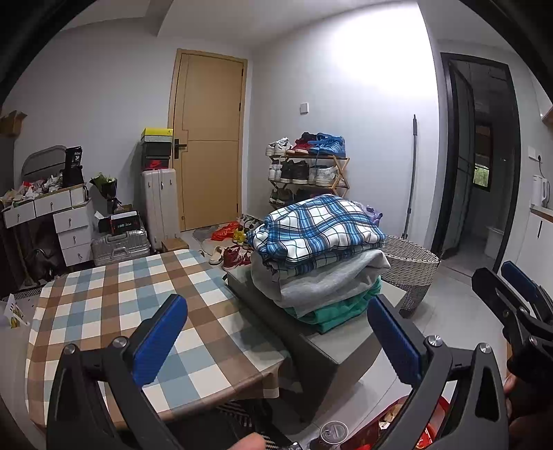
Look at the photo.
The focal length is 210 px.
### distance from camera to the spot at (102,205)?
132.3 cm

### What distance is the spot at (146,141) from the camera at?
124.6 cm

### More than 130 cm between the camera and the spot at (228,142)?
yes

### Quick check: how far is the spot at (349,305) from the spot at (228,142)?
217.3 cm

